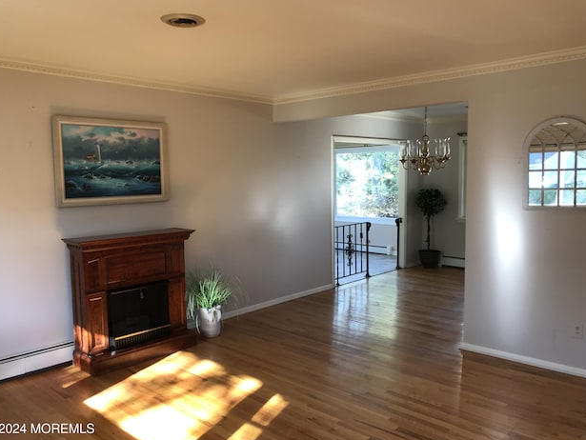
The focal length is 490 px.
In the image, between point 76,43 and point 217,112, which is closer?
point 76,43

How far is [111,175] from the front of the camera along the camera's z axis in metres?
4.33

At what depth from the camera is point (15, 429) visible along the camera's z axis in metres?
3.08

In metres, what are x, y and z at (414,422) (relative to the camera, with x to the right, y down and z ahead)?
(0.77, 1.27, 3.08)

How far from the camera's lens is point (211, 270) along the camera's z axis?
5217mm

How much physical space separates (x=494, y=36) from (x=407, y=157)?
10.9ft

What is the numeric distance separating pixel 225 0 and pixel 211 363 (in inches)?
113

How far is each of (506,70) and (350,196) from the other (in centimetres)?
651

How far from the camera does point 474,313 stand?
4273 millimetres

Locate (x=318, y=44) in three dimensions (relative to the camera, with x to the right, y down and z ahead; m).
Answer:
(0.17, -1.18, 3.30)

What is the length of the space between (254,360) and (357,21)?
278cm

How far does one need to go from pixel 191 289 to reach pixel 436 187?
16.3ft

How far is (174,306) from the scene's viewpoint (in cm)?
451

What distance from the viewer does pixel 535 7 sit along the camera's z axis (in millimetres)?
2634

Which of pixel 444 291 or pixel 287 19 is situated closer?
pixel 287 19

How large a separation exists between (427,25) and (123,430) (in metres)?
3.09

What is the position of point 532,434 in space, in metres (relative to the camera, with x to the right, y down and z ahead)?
(1.44, 1.29, 2.94)

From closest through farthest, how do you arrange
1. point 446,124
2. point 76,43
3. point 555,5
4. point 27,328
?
point 555,5
point 76,43
point 27,328
point 446,124

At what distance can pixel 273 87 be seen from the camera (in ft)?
16.2

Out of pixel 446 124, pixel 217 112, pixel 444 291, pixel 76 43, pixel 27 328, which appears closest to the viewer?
pixel 76 43

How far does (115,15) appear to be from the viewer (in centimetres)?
269

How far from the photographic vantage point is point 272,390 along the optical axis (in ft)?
11.7

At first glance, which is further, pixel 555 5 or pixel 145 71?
pixel 145 71
